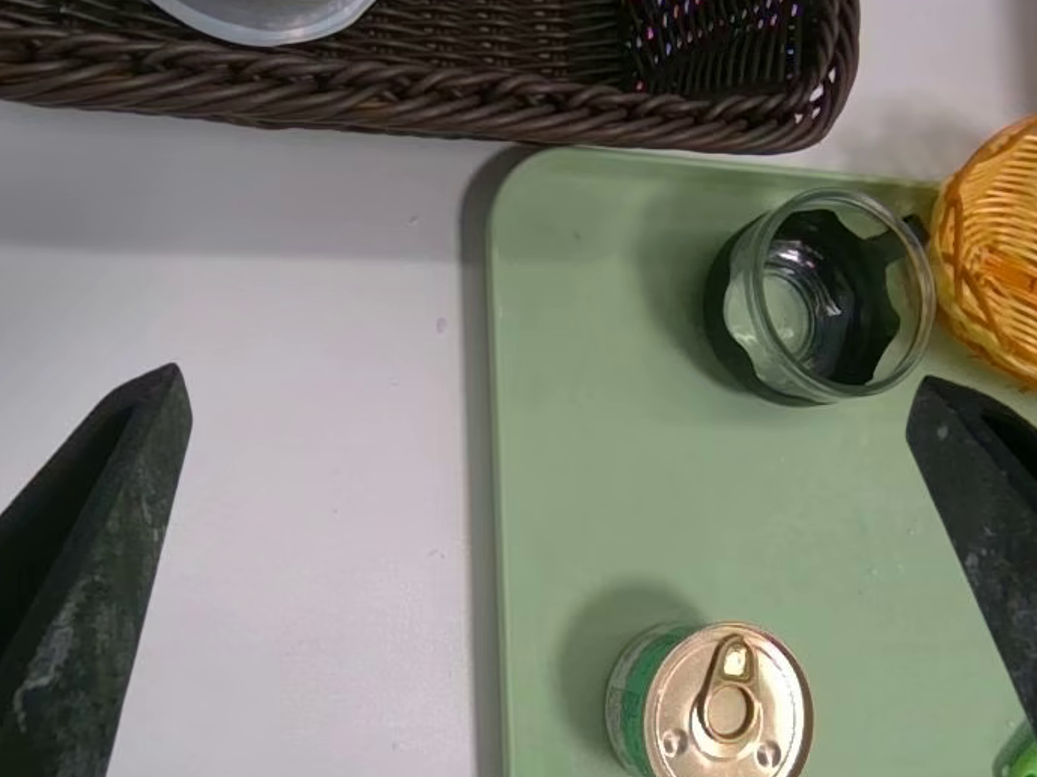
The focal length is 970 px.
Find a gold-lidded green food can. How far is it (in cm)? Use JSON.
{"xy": [709, 702], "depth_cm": 32.5}
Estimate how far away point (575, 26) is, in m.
0.372
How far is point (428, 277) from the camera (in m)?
0.352
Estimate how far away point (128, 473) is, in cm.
9.9
